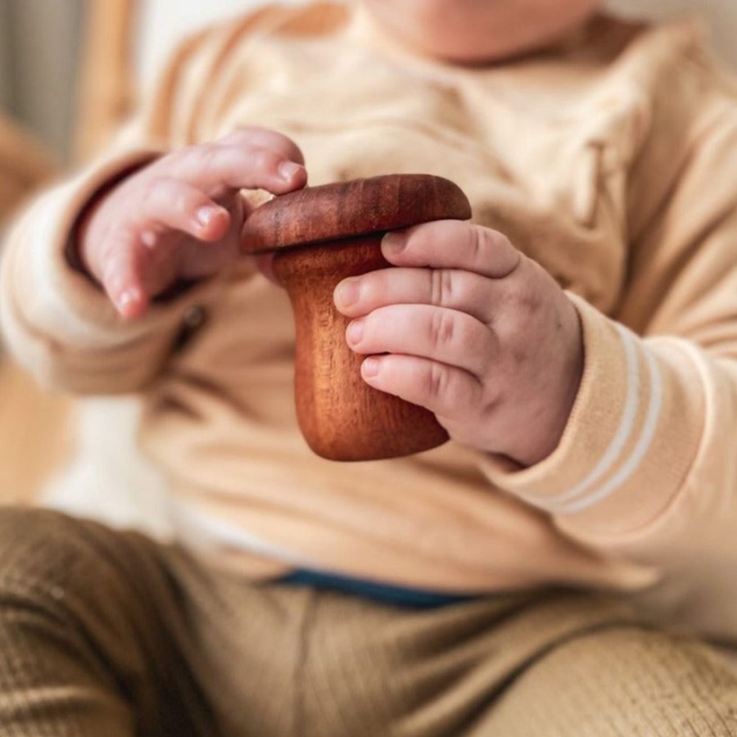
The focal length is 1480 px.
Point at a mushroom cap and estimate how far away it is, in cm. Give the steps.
Position in the image: (351, 211)
Edge pixels: (243, 229), (463, 193)
Size in pixels = sqrt((463 - 243)^2 + (229 - 193)^2) = 223 px
True size: about 5.1 cm
Distance = focal length * true size / size in pixels = 1480 * 5.1 / 223 = 33.8 cm
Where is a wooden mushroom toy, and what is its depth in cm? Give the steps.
Position in the image: (312, 280)
Edge pixels: (344, 184), (351, 459)
Size in pixels = sqrt((351 - 344)^2 + (459 - 184)^2) = 275 px
True size: about 6.6 cm
Distance = focal length * true size / size in pixels = 1480 * 6.6 / 275 = 35.5 cm
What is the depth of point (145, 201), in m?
0.406
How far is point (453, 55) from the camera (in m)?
0.488
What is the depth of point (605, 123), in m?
0.460
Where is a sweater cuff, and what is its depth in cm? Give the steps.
Position in the image: (616, 433)
Edge pixels: (565, 528), (668, 338)
Size in pixels = sqrt((668 - 565)^2 + (528 - 338)^2) = 216 px
True size: about 5.9 cm
Distance = focal length * true size / size in pixels = 1480 * 5.9 / 216 = 40.4 cm
